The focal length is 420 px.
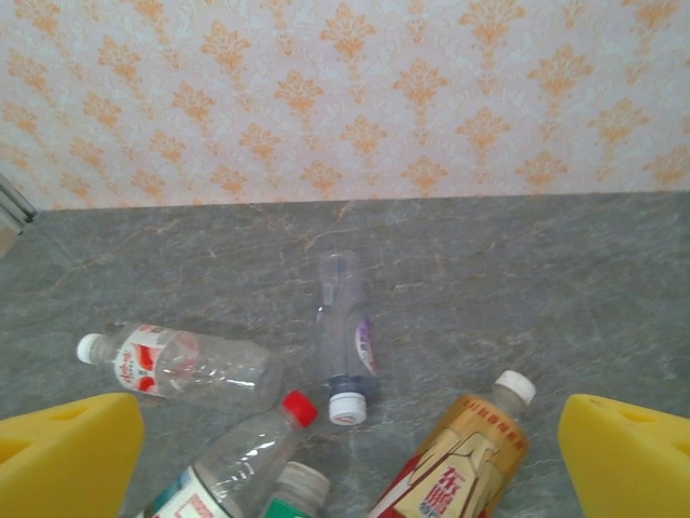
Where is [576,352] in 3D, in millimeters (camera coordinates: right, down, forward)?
(216, 92, 398)

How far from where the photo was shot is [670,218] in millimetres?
481

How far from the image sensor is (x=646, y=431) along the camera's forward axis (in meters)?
0.073

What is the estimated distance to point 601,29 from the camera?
39.6 cm

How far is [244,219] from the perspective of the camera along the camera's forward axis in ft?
2.012

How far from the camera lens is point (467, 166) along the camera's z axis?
53.5 cm

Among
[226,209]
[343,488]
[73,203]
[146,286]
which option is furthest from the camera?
[73,203]

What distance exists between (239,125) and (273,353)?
30.6 centimetres

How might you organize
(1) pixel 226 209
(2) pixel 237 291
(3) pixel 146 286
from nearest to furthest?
1. (2) pixel 237 291
2. (3) pixel 146 286
3. (1) pixel 226 209

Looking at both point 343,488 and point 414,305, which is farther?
point 414,305

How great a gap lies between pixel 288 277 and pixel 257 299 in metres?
0.046

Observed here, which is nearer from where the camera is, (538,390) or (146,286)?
(538,390)

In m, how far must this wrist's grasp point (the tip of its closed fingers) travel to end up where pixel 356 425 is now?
0.321

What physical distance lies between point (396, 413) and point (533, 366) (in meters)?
0.137

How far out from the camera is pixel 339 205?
597mm

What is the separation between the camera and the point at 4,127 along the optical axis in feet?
2.042

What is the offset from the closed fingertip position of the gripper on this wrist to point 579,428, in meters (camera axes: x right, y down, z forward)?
(0.047, 0.001, -0.007)

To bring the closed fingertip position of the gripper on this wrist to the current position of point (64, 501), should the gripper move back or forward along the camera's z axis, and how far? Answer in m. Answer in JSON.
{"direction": "back", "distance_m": 0.023}

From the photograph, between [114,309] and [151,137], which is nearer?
[114,309]

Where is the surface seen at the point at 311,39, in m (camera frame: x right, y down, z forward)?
(-0.041, -0.232, 0.450)

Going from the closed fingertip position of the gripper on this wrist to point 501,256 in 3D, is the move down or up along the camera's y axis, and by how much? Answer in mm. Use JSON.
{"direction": "up", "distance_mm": 34}

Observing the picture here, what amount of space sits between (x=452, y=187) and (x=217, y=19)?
34.2cm

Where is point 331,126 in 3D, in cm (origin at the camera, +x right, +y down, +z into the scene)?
(-2.2, -16.0, 52.6)

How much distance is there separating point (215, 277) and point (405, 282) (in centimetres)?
24.7

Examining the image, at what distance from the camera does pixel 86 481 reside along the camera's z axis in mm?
76

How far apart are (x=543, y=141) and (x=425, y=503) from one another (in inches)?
16.00

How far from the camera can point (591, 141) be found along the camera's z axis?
48.2cm
